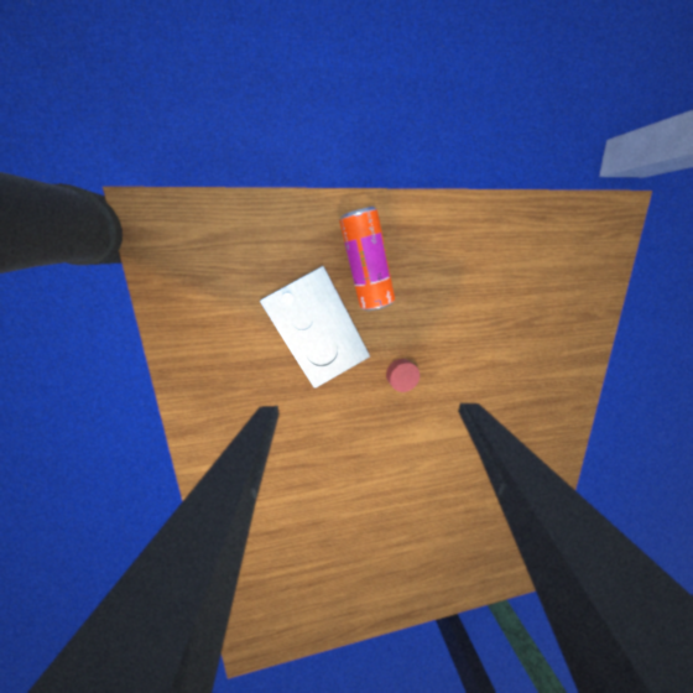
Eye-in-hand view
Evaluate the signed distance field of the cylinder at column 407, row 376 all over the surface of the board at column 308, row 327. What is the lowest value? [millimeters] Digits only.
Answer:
43
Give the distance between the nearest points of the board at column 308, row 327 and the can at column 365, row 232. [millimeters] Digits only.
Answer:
22
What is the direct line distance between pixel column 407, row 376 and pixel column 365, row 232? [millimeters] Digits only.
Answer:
242
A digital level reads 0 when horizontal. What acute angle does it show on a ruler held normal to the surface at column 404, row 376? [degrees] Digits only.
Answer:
90
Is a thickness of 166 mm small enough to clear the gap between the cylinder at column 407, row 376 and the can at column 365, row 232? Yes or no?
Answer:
No.
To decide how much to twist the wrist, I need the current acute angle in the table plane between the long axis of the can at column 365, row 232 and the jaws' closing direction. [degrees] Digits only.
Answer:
76
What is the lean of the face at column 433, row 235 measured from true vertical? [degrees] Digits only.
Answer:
90
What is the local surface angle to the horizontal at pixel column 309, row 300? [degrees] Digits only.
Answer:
0
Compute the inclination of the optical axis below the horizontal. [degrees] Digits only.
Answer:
69
